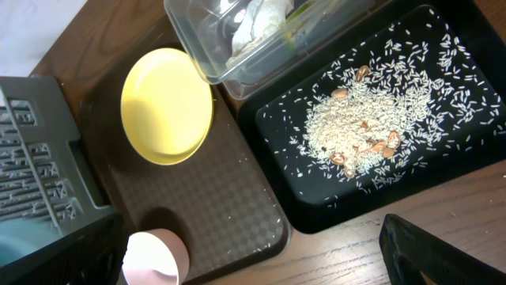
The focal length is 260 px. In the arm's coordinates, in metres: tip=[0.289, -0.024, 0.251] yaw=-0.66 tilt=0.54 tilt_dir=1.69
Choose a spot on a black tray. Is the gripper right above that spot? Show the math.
Black tray: pixel (315, 213)
Spot straight below the gripper: (330, 159)
Offset right in the picture ~ -0.019 m
Offset up in the picture ~ -0.075 m
Picture right, in the arm's axes = (cos(yaw), sin(yaw)) = (cos(-0.66), sin(-0.66)) = (0.790, -0.613)
Picture up, in the arm's axes = (-sin(yaw), cos(yaw)) = (0.613, 0.790)
Move = offset right * picture right + offset up * picture up = -0.019 * (0.790, -0.613) + (-0.075) * (0.613, 0.790) = (-0.061, -0.048) m
Target = tip + move = (0.289, -0.024) + (-0.061, -0.048) = (0.228, -0.072) m
Length of the move = sqrt((-0.061)**2 + (-0.048)**2) = 0.078 m
Lined up (within 0.02 m)? 0.078 >= 0.02, so no
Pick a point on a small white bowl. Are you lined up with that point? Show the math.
Small white bowl: pixel (156, 258)
Spot straight below the gripper: (330, 159)
Offset right in the picture ~ -0.291 m
Offset up in the picture ~ -0.192 m
Picture right, in the arm's axes = (cos(yaw), sin(yaw)) = (cos(-0.66), sin(-0.66)) = (0.790, -0.613)
Picture up, in the arm's axes = (-sin(yaw), cos(yaw)) = (0.613, 0.790)
Move = offset right * picture right + offset up * picture up = -0.291 * (0.790, -0.613) + (-0.192) * (0.613, 0.790) = (-0.348, 0.027) m
Target = tip + move = (0.289, -0.024) + (-0.348, 0.027) = (-0.059, 0.003) m
Length of the move = sqrt((-0.348)**2 + 0.027**2) = 0.349 m
Lined up (within 0.02 m)? 0.349 >= 0.02, so no
